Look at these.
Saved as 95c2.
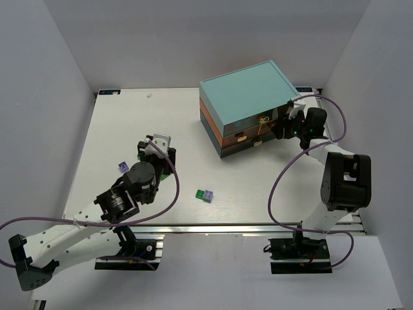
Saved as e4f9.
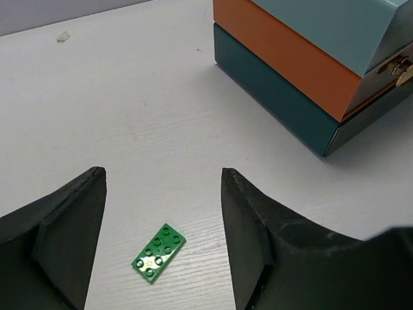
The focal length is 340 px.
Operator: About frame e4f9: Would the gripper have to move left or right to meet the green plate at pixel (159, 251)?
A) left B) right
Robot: A
